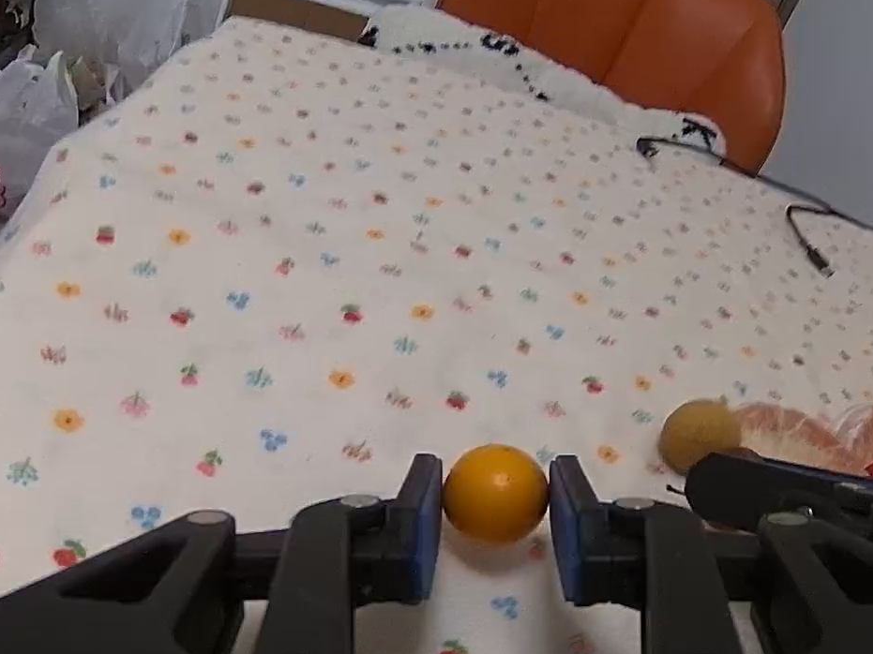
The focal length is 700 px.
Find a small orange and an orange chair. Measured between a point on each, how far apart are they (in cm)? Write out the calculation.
Small orange: pixel (495, 493), depth ~ 14.3 cm
Orange chair: pixel (629, 20), depth ~ 91.4 cm
Difference across the image ~ 47.8 cm
Depth difference = 91.4 - 14.3 = 77.1 cm
Distance = sqrt(difference across the image**2 + depth difference**2) = sqrt(47.8**2 + 77.1**2) = 90.7 cm
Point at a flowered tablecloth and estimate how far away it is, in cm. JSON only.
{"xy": [338, 282], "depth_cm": 24.1}
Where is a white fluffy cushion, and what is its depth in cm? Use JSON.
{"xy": [507, 57], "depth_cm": 81.5}
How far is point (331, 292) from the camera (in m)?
0.235
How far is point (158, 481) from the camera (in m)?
0.151
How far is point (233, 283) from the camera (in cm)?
21.8
